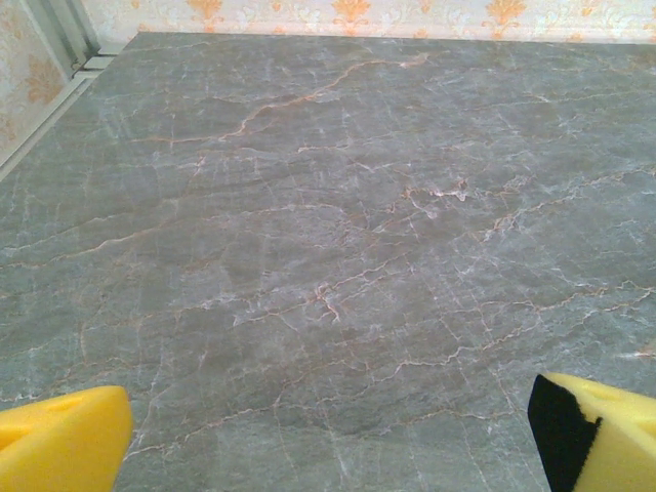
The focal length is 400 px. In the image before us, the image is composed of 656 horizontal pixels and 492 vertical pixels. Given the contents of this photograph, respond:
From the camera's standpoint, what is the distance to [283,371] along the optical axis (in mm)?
178

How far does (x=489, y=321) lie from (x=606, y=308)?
5.8cm

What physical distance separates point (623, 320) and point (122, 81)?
39.5cm

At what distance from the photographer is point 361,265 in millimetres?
213

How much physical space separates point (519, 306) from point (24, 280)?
0.838 ft

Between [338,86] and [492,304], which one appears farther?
[338,86]

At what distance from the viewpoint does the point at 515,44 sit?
371mm

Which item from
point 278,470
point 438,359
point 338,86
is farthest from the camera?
point 338,86

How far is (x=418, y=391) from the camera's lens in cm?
17.0

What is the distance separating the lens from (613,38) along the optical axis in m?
0.374

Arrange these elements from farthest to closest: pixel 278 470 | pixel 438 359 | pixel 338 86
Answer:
pixel 338 86
pixel 438 359
pixel 278 470

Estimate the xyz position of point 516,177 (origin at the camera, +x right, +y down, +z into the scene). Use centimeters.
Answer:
(12.2, -4.4, 25.3)

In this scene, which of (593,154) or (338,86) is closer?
(593,154)

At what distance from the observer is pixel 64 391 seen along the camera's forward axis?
0.570 feet

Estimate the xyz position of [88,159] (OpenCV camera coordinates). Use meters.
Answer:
(-0.163, -0.061, 0.278)

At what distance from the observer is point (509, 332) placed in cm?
18.6

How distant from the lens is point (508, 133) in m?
0.283

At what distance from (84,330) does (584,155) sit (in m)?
0.315

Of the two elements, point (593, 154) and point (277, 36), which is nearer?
point (593, 154)

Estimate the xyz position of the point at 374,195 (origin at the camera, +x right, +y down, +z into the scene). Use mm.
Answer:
(32, -32, 247)

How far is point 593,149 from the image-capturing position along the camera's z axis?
270mm

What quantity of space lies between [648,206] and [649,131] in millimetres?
83

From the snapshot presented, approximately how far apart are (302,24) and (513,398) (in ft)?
1.248
